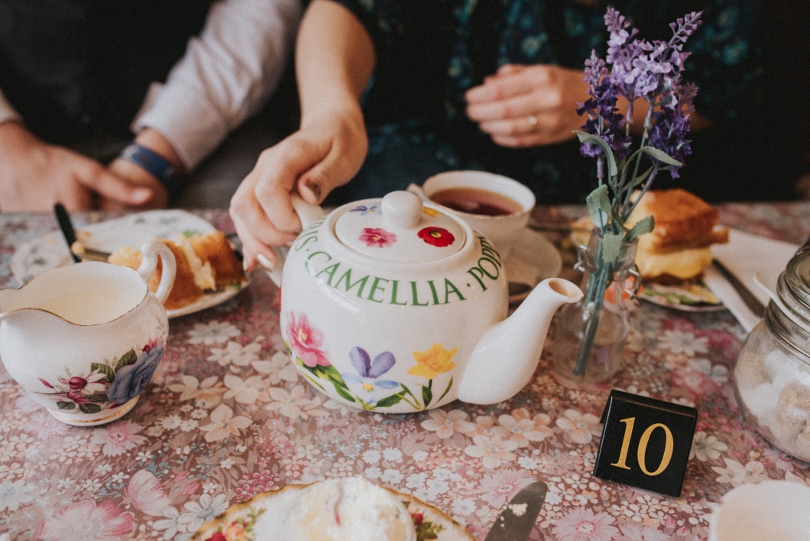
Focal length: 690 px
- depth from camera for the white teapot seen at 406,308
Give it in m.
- Close to 0.415 meters.
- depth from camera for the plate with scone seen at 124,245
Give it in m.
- Close to 0.625 meters.
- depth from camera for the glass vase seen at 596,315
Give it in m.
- Close to 0.478 meters.
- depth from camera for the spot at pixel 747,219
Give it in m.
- Close to 0.767 meters.
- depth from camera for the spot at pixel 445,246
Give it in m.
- Close to 0.436 meters.
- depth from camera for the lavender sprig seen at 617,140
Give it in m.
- Close to 0.426 meters.
